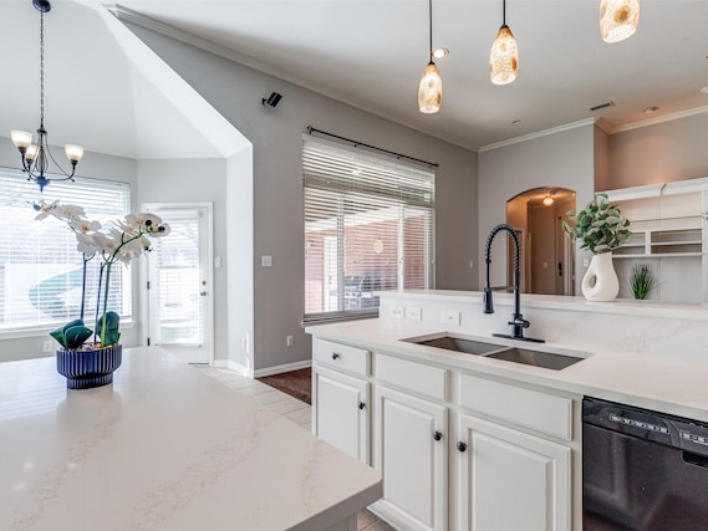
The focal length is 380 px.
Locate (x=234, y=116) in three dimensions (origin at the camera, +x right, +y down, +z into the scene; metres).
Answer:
(-1.22, -1.52, 3.83)

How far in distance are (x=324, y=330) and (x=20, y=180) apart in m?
4.32

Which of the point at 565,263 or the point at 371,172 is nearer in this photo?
the point at 371,172

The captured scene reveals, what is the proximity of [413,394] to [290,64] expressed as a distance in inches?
147

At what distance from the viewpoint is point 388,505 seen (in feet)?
5.53

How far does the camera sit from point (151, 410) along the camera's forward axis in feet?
3.11

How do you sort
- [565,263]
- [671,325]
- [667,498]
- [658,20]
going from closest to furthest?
[667,498]
[671,325]
[658,20]
[565,263]

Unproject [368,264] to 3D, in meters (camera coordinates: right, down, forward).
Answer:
(0.20, -0.02, 5.11)

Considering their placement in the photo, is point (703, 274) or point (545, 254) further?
point (545, 254)

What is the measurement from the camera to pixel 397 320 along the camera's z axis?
8.10ft

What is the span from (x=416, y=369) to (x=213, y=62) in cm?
363

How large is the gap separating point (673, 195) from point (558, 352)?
4947 millimetres

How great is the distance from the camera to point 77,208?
110 cm

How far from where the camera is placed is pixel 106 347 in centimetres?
115

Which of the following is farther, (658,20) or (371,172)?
(371,172)

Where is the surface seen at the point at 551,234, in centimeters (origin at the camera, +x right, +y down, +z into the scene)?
(444, -70, 844)

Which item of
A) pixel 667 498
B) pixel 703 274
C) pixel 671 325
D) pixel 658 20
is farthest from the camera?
pixel 703 274

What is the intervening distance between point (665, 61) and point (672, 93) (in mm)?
1004

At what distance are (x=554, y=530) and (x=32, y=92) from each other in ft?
17.5

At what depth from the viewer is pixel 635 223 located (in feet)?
17.5

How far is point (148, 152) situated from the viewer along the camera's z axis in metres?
4.77

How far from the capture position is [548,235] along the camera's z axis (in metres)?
8.50

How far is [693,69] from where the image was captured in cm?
418
